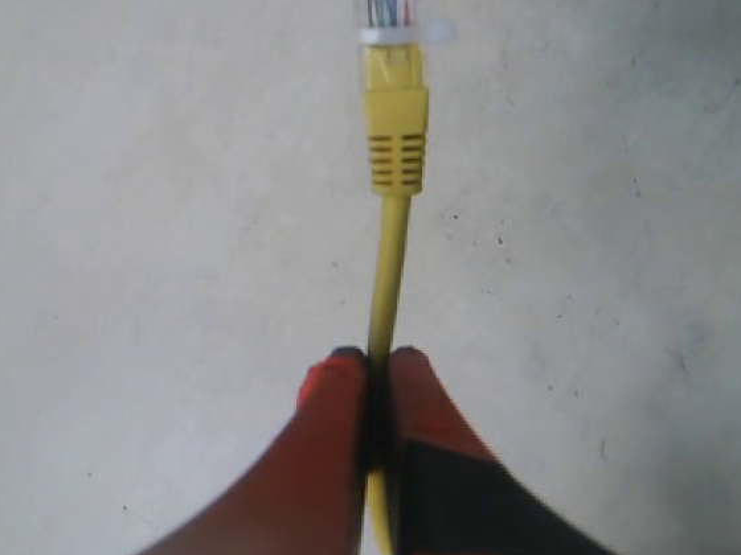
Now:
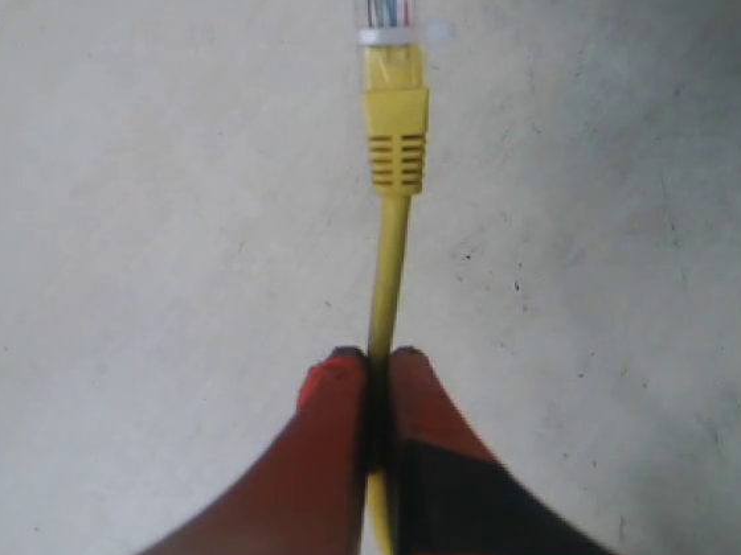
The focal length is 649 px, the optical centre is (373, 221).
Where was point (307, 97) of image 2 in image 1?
[306, 84]
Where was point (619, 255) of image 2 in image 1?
[590, 208]
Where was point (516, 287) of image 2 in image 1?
[500, 241]
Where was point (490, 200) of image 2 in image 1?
[472, 166]
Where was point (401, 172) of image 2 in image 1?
moved
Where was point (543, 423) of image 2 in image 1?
[528, 361]
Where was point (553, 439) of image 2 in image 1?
[538, 375]
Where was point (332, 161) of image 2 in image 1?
[331, 140]
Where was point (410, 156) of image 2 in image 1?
moved
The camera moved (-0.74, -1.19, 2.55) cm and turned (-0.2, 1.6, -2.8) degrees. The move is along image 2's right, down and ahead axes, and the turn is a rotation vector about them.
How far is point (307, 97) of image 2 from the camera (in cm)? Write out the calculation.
In image 1: (306, 84)
Lens distortion: small
Without the rotation = (306, 84) rotated by (0.2, -1.6, 2.8) degrees = (294, 78)
Disparity in y = 78 − 97 = -19 px
Pixels from centre = 78 − 221 = -143 px
Depth = (focal length × move down − pixels from centre × move ahead) / disparity = (649 × (-1.19) − (-143) × 2.55) / (-19) = (-772.31 − (-364.65)) / (-19) = -407.66 / (-19) = 21.5 cm
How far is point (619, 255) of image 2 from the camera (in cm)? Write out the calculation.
In image 1: (590, 208)
Lens distortion: small
Without the rotation = (590, 208) rotated by (0.2, -1.6, 2.8) degrees = (570, 216)
Disparity in x = 570 − 619 = -49 px
Pixels from centre = 570 − 373 = 197 px
Depth = (focal length × move right − pixels from centre × move ahead) / disparity = (649 × (-0.74) − 197 × 2.55) / (-49) = (-480.26 − 502.35) / (-49) = -982.61 / (-49) = 20.1 cm
